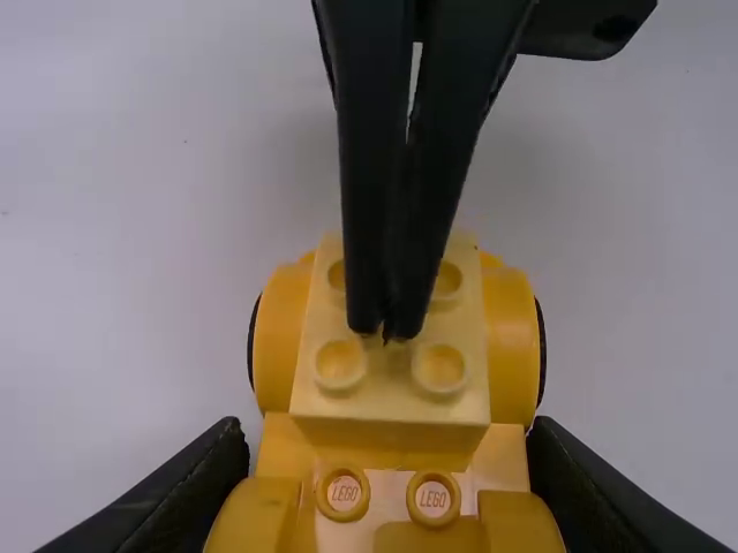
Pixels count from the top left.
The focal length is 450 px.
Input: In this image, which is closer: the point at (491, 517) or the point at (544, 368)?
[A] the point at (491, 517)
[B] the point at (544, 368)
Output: [A] the point at (491, 517)
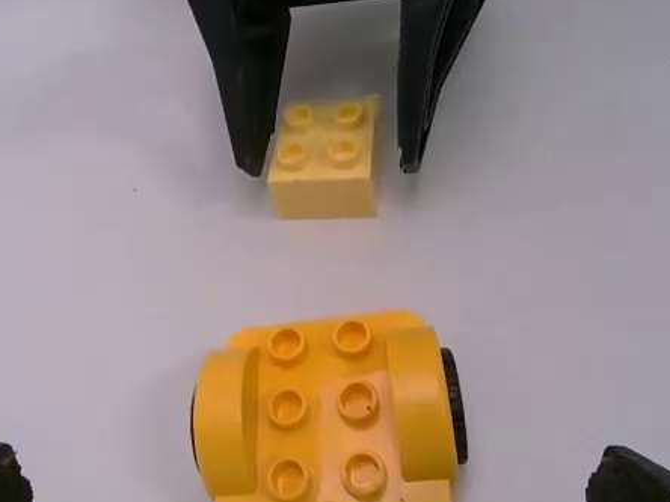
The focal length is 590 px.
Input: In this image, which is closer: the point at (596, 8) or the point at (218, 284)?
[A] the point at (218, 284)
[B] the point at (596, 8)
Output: [A] the point at (218, 284)
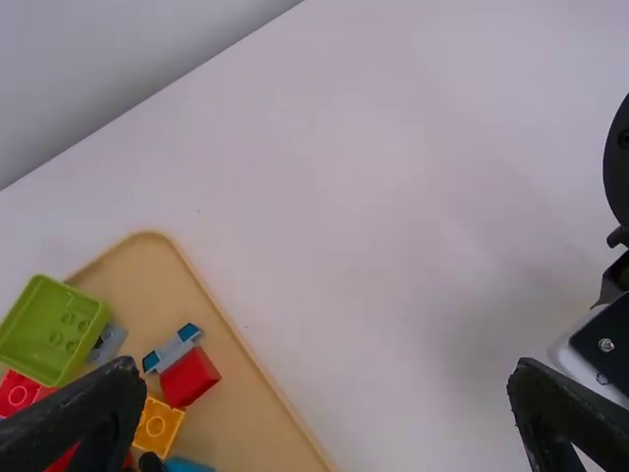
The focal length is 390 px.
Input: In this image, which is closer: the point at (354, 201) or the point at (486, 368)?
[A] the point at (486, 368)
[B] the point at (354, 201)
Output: [A] the point at (486, 368)
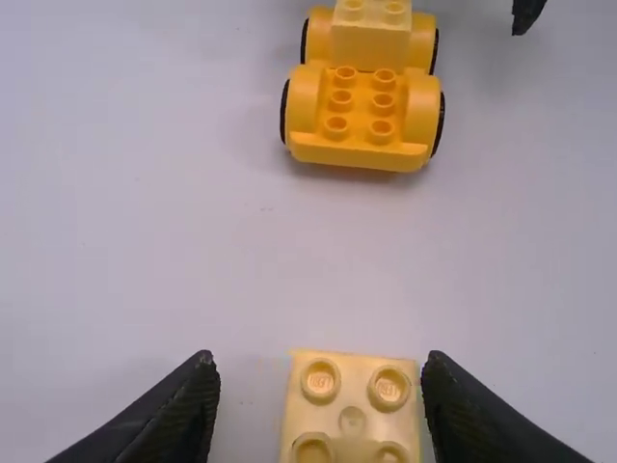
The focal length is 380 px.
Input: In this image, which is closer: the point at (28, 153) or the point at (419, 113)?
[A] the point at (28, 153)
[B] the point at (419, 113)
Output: [B] the point at (419, 113)
